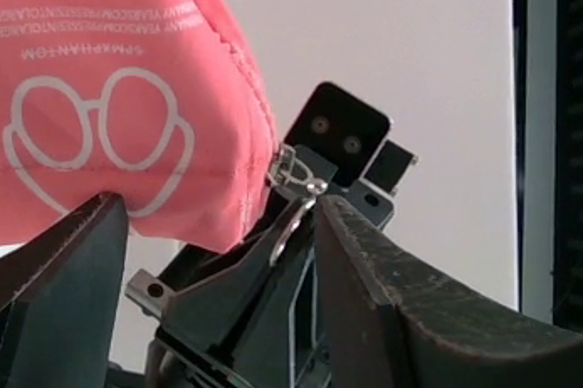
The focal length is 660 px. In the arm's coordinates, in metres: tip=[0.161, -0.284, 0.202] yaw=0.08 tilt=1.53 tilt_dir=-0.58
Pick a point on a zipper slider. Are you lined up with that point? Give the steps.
Zipper slider: pixel (291, 172)
Where the gripper would land if lowered vertically: (206, 204)
Error right in the image ≈ 0.004 m
Error up in the image ≈ -0.124 m, ignoring height (the point only appears above the landing spot because of the viewpoint)
Image right, in the arm's axes = (cos(yaw), sin(yaw)) = (cos(0.08), sin(0.08)) = (0.997, 0.080)
Image up, in the arm's axes = (-sin(yaw), cos(yaw)) = (-0.080, 0.997)
Move = error right × image right + error up × image up = 0.004 × (0.997, 0.080) + (-0.124) × (-0.080, 0.997) = (0.014, -0.123) m
Target = tip + move = (0.161, -0.284) + (0.014, -0.123) = (0.175, -0.407) m
Length of the move = √(0.014² + (-0.123)²) = 0.124 m
Lined up (within 0.02 m)? 0.124 ≥ 0.02, so no
